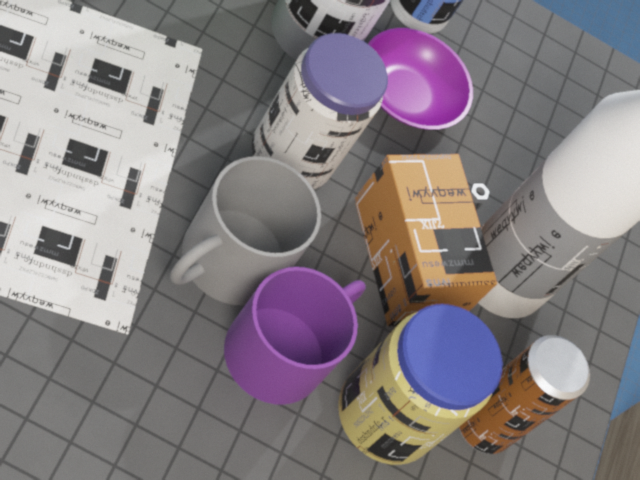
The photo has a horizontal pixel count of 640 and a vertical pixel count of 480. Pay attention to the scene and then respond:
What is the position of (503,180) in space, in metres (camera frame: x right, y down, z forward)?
(0.174, -0.056, 1.285)

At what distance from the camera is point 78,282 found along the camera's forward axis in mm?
1078

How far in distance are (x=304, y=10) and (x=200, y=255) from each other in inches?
11.34

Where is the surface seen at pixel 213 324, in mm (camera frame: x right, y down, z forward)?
(-86, 69, 1104)

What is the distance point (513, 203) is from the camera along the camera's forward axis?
3.734 ft

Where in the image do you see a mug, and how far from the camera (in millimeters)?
[295,330], 1124 millimeters

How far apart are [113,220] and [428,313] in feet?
0.91

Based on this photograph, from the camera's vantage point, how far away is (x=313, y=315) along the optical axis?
1116mm

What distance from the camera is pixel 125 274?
1.10 metres

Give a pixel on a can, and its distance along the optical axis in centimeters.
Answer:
(528, 394), 104.3 centimeters

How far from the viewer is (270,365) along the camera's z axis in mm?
1039

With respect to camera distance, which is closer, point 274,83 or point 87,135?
point 87,135

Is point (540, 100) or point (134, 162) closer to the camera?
point (134, 162)

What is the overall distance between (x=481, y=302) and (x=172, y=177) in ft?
0.96

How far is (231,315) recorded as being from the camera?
111.4 centimetres

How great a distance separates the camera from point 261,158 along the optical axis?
1.09 m

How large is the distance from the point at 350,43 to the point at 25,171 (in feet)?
0.94

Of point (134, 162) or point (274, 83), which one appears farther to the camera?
point (274, 83)

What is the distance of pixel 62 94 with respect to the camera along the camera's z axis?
1156 mm
